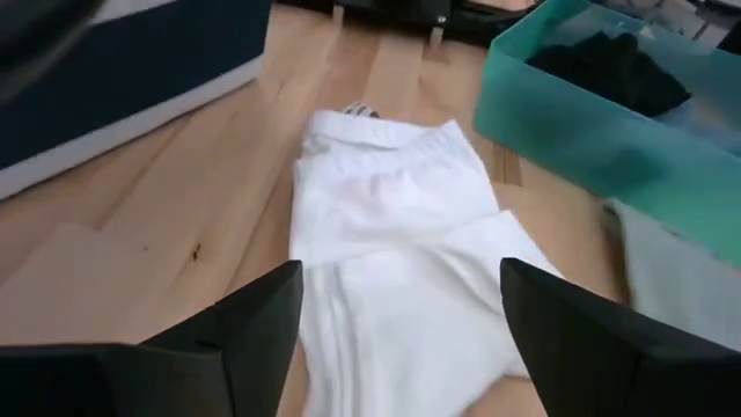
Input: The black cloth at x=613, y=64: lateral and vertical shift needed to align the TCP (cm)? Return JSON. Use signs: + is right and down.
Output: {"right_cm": 18.7, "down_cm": -6.6}
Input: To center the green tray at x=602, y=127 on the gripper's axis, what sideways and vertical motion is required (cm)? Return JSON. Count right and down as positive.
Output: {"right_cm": 14.3, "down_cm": -2.3}
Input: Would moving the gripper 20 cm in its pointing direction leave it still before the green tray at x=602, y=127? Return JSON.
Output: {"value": false}
